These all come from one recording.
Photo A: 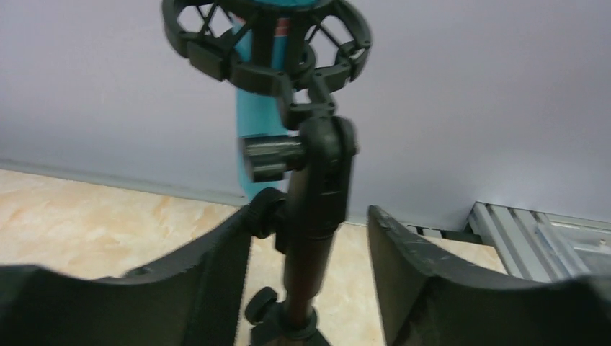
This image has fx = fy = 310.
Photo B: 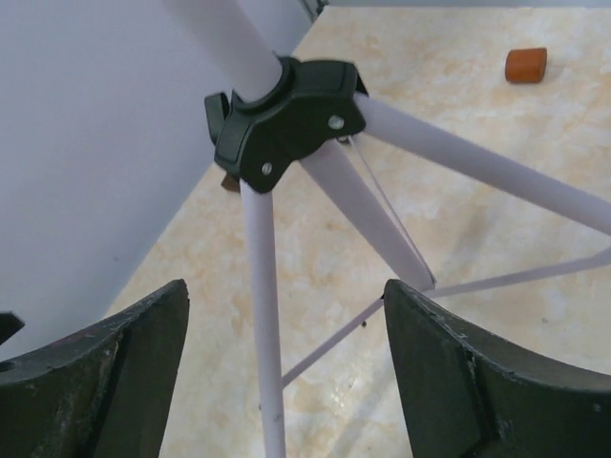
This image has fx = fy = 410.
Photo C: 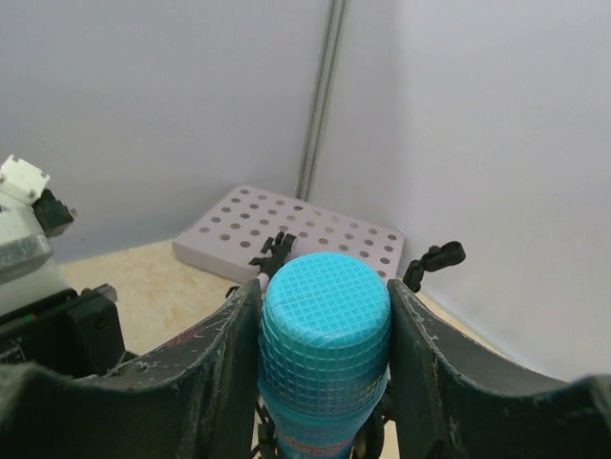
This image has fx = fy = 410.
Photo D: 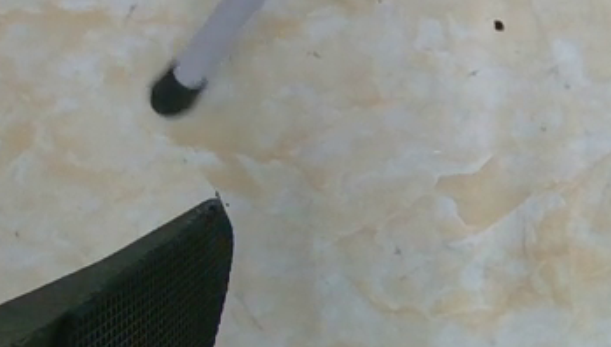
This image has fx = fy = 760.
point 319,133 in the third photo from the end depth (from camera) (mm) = 157
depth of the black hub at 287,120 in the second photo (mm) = 151
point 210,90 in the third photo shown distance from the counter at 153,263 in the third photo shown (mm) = 343
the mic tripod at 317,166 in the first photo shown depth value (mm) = 107
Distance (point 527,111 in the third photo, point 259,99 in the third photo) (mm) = 523
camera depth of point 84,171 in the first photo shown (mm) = 397
